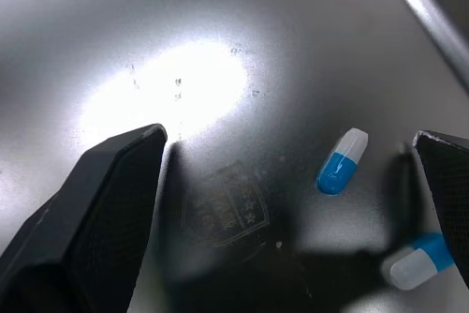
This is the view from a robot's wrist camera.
**Let me know the length of the capsule at <340, 168>. (in mm) Answer in JSON.**
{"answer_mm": 22}

**How far is the capsule at <340, 168> from where the picture was taken? (in mm) Answer in JSON.**
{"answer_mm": 104}

